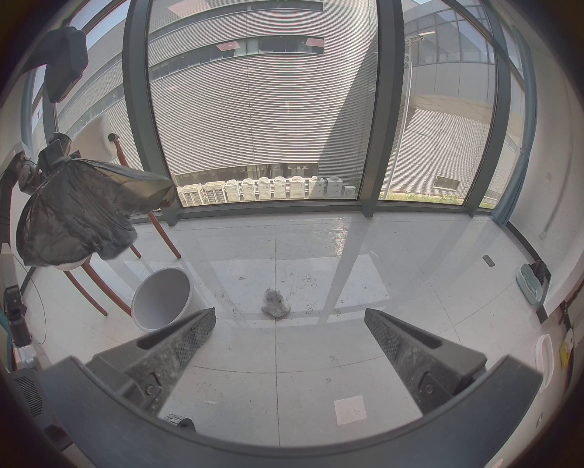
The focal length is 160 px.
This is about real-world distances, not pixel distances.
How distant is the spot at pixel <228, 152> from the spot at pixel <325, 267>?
92.5cm
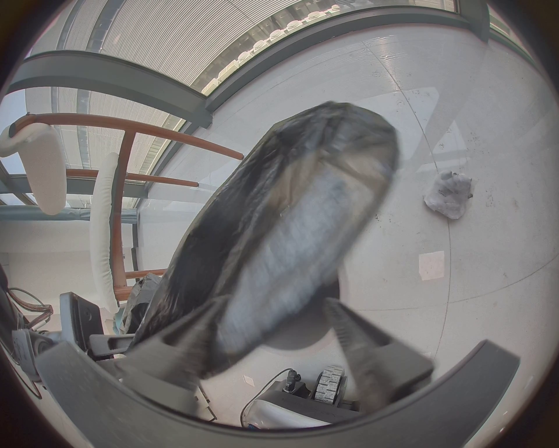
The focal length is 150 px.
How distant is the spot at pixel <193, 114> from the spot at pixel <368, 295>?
101.1cm
